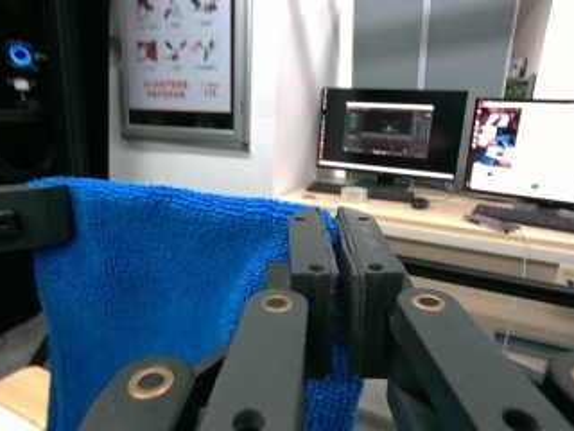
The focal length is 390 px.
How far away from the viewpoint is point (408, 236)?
126.6 centimetres

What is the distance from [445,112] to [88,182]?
159.3cm

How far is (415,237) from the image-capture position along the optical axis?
49.47 inches

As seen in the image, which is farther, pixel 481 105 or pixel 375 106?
pixel 375 106

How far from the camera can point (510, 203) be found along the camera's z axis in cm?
148.5

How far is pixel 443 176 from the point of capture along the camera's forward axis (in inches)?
62.50

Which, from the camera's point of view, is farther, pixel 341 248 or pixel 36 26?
pixel 36 26

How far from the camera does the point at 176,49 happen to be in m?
1.486

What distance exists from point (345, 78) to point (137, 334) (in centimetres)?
190.1

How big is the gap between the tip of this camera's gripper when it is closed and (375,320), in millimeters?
38

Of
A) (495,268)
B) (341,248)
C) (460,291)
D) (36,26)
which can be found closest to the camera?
(341,248)

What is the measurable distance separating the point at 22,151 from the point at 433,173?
158.6cm

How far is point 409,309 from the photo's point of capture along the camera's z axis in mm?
67

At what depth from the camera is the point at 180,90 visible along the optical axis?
1.526 metres

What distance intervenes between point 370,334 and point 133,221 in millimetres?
107

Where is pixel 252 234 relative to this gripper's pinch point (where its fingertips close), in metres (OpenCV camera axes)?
(-0.022, 0.000, 0.015)

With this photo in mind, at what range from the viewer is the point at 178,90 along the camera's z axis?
1.529 m

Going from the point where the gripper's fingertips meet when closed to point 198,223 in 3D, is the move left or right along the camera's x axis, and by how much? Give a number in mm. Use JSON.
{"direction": "left", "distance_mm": 42}

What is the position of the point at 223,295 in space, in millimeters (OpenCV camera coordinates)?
(-22, 28, 136)

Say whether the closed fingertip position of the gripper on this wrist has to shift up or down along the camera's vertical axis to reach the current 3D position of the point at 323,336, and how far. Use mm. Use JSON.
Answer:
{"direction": "down", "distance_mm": 18}

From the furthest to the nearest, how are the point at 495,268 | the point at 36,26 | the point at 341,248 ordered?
the point at 36,26 → the point at 495,268 → the point at 341,248

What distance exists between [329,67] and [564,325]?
4.492 ft

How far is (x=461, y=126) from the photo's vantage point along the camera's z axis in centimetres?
151.6

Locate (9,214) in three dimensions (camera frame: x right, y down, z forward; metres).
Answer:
(-0.108, 0.000, 0.153)

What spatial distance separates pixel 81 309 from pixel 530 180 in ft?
5.192

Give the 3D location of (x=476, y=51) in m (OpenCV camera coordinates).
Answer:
(0.791, -0.685, 1.602)

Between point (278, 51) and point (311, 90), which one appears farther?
point (311, 90)
